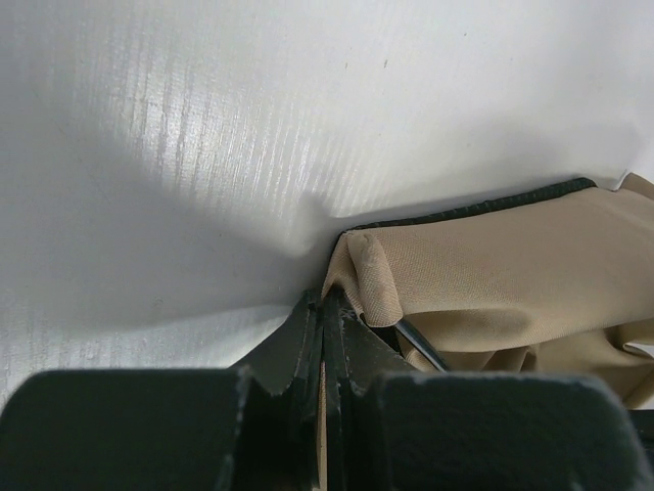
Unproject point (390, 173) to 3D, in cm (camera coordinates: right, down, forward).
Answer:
(2.3, -2.9, 14.8)

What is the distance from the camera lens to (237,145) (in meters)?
0.10

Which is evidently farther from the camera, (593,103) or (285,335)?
(593,103)

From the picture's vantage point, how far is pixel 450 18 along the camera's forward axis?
130 millimetres

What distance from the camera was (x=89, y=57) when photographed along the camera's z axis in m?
0.07

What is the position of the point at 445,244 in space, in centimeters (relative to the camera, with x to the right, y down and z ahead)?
(4.7, -0.3, 16.4)

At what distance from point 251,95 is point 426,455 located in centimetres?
9.1

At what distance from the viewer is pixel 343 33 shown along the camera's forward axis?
0.11 meters

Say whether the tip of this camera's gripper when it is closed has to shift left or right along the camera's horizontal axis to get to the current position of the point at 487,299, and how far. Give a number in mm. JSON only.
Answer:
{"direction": "right", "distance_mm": 66}

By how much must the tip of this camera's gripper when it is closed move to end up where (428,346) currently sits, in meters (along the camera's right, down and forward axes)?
(0.042, 0.021, 0.012)

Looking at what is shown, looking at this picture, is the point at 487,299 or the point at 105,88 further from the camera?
the point at 487,299

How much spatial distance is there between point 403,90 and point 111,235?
3.85 inches

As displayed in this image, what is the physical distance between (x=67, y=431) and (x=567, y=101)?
0.26 meters

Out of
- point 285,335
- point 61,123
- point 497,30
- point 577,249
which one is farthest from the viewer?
point 577,249

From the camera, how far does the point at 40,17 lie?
0.07 m

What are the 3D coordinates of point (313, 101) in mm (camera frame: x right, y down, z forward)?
(-4, -42, 111)

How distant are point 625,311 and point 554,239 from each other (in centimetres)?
4.9

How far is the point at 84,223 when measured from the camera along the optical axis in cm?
8.7

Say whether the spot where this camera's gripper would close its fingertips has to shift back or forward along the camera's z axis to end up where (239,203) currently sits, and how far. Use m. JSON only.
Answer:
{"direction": "back", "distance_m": 0.038}

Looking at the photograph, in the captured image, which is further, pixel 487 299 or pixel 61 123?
pixel 487 299

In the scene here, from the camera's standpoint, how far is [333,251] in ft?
0.49

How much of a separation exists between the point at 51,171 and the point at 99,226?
0.01m

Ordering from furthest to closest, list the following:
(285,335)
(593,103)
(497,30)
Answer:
(593,103) > (497,30) > (285,335)

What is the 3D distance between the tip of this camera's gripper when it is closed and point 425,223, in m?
0.06

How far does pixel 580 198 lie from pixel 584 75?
75 mm

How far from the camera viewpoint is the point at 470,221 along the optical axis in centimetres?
18.5

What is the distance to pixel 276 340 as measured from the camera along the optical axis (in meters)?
0.10
